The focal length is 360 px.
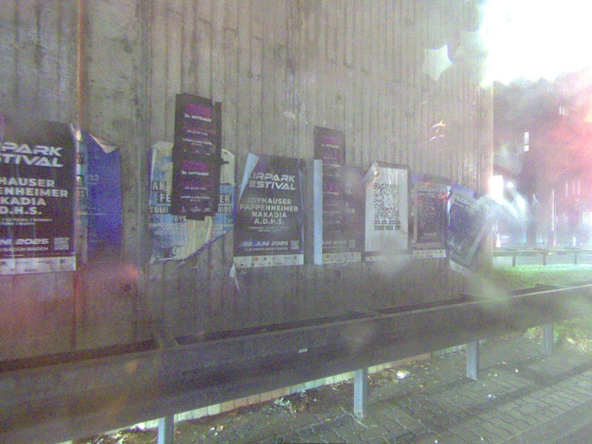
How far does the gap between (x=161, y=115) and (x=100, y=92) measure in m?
0.36

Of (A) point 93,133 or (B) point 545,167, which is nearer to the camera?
(A) point 93,133

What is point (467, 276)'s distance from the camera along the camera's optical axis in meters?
4.06

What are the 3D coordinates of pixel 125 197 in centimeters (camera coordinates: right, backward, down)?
(-110, -241, -15)

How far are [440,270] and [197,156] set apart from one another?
2.76 meters

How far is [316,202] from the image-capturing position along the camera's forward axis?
302 cm

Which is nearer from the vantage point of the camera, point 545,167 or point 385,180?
point 385,180

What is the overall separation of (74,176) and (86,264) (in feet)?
1.69

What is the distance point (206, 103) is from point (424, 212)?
2392 millimetres

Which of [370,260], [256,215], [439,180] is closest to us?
[256,215]

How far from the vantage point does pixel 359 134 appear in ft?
10.9

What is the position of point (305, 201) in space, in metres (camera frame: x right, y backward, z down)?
(0.08, -3.02, -0.16)

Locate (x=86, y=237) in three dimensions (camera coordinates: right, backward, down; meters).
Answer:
(-1.28, -2.31, 0.09)

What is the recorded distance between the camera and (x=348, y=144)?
3254 millimetres

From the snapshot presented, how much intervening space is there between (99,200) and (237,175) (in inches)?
35.8

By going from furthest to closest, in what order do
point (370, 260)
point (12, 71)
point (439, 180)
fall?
1. point (439, 180)
2. point (370, 260)
3. point (12, 71)

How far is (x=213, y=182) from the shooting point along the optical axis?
2.64 metres

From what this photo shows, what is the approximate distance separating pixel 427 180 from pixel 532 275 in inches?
292

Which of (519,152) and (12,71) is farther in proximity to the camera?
(519,152)

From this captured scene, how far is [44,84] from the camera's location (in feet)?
7.07

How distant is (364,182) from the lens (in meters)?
3.35

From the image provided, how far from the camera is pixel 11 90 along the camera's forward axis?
82.5 inches

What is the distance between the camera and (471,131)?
4142 millimetres
